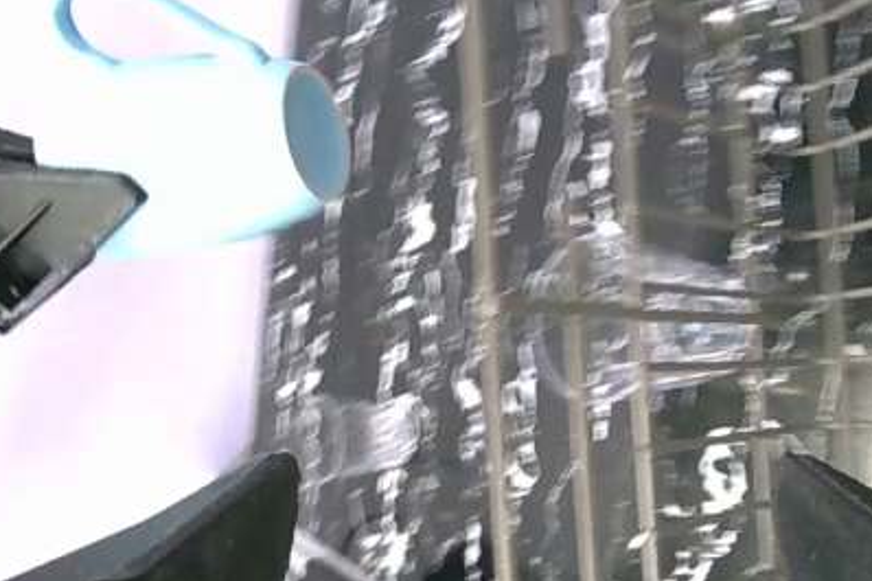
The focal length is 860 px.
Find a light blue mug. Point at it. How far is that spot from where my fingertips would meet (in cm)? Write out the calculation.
Where the fingertips would meet: at (533, 468), depth ~ 14.9 cm
Light blue mug: at (235, 143), depth ~ 33.2 cm
Forward = object depth - fingertip depth = 33.2 - 14.9 = 18.3 cm
Right of the fingertips ~ -11.8 cm
Down from the fingertips ~ -10.2 cm
Straight-line distance = sqrt(forward**2 + right**2 + down**2) = sqrt(18.3**2 + (-11.8)**2 + (-10.2)**2) = 24.0 cm
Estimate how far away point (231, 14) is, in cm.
82.9
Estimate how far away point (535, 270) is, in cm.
57.1
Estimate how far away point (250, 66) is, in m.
0.332
